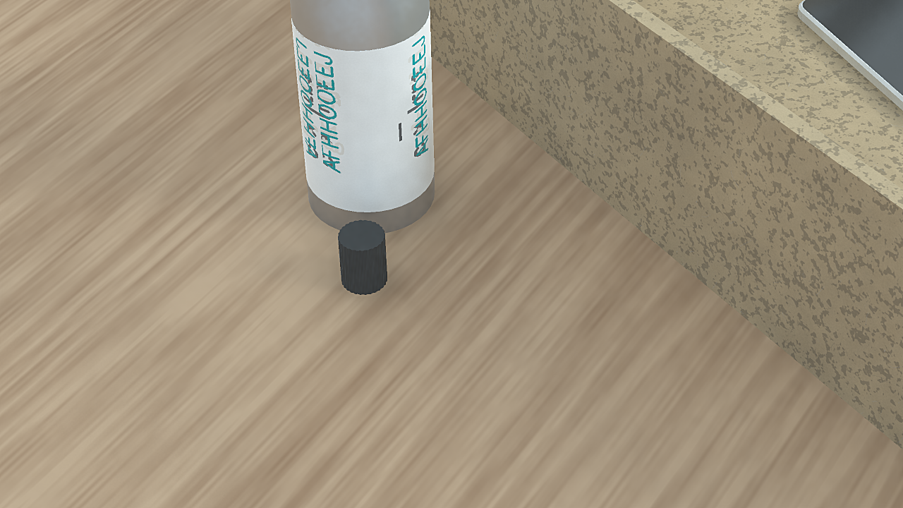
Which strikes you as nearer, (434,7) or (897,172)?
(897,172)

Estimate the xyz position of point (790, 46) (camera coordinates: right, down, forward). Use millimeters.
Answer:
(195, -119, 953)

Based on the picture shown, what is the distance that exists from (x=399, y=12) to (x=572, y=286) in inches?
6.29

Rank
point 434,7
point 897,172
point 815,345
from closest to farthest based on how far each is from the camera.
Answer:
point 815,345 < point 897,172 < point 434,7

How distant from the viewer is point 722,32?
0.965m

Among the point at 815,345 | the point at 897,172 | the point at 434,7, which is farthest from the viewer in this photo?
the point at 434,7

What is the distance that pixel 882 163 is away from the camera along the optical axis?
87.2 cm

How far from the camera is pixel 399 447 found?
0.733 meters

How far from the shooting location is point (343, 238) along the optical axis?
2.607ft

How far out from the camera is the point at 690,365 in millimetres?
768

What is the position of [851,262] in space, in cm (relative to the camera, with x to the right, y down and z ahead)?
(17.1, 0.3, 70.6)

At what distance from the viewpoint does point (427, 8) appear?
2.558 feet

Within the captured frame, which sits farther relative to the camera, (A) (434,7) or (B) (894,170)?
(A) (434,7)

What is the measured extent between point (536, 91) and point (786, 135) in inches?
7.61

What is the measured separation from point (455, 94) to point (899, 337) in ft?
1.055

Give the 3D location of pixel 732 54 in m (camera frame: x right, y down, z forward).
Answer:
(0.161, -0.114, 0.948)

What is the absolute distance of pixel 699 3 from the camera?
988mm

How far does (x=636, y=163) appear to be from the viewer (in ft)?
2.681

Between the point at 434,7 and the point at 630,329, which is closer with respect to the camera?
the point at 630,329

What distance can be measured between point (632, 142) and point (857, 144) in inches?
5.77

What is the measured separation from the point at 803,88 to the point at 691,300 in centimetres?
18.6

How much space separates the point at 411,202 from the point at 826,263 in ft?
0.720

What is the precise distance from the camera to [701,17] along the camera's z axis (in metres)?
0.976
